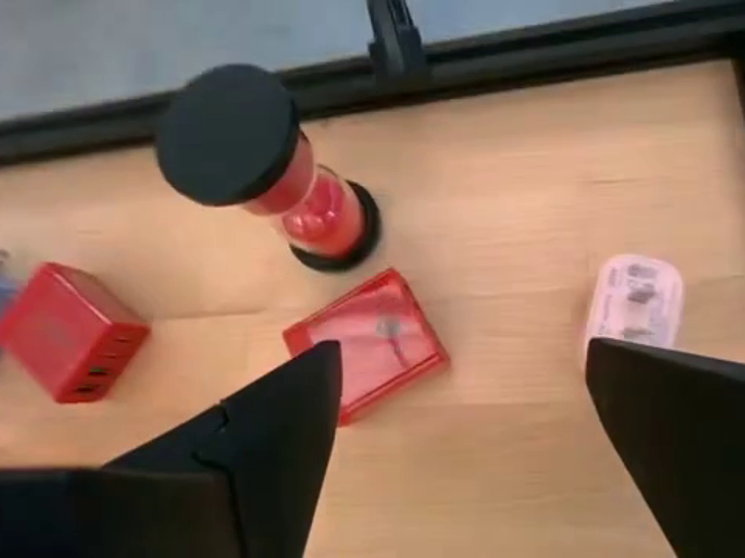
Compared with the red hourglass, the red charger is, in distance from the camera, farther.
direction to move the pale plug to reach the red hourglass, left or right: left
The vertical direction in the picture that takes the pale plug to the red hourglass is up.
To line up with the gripper, the flat red block at (367, 344) must be moved to the right in this image.
From the camera's view, relative to the red hourglass, the red charger is on the left.
